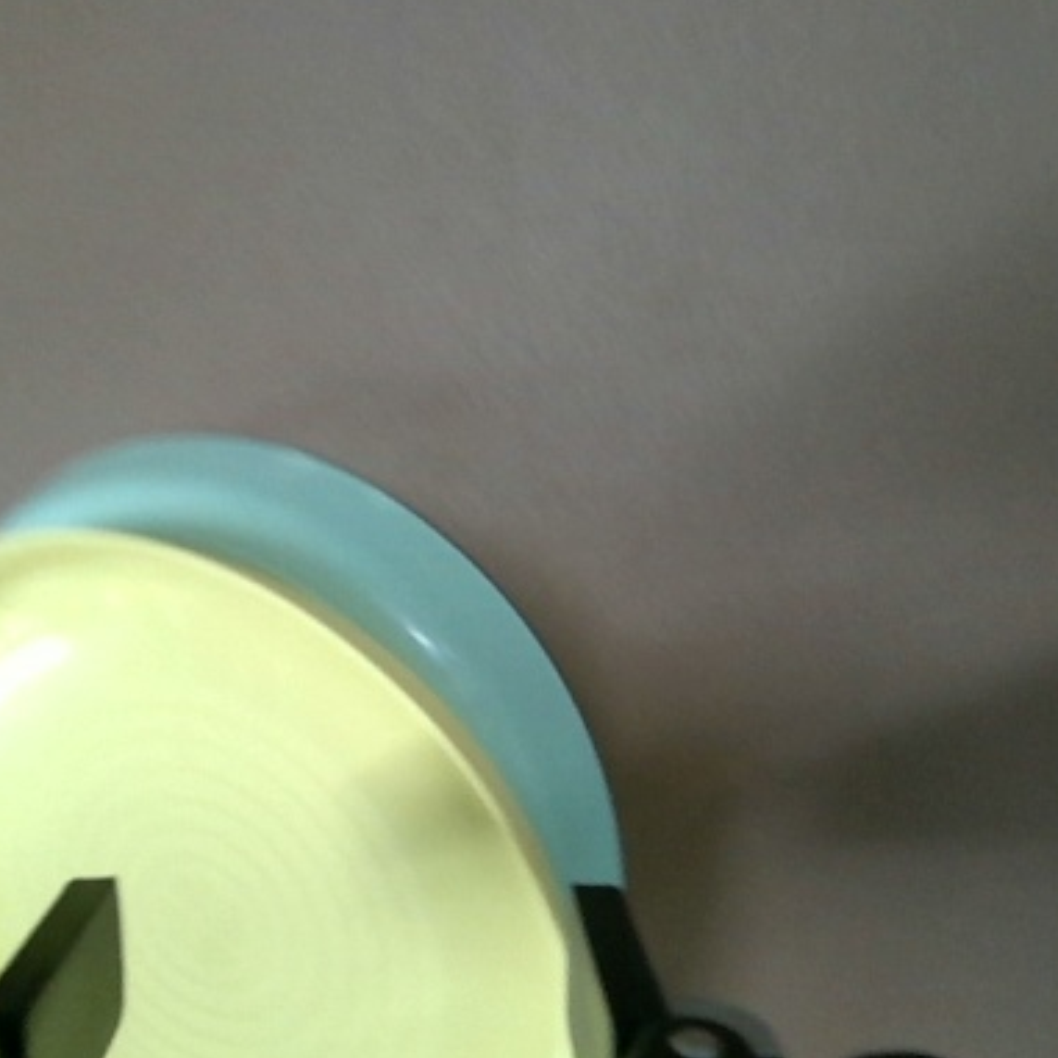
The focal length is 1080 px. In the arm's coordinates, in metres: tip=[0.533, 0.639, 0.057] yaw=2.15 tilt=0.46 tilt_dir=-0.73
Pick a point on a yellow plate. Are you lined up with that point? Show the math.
Yellow plate: pixel (365, 1017)
Spot straight below the gripper: (446, 830)
Offset right in the image ≈ -0.019 m
Offset up in the image ≈ -0.046 m
Image right, in the arm's axes = (cos(yaw), sin(yaw)) = (cos(2.15), sin(2.15)) = (-0.547, 0.837)
Image up, in the arm's axes = (-sin(yaw), cos(yaw)) = (-0.837, -0.547)
Move = offset right × image right + offset up × image up = -0.019 × (-0.547, 0.837) + (-0.046) × (-0.837, -0.547) = (0.049, 0.009) m
Target = tip + move = (0.533, 0.639) + (0.049, 0.009) = (0.582, 0.648) m
Length of the move = √(0.049² + 0.009²) = 0.050 m
Lined up (within 0.02 m)? 0.050 ≥ 0.02, so no
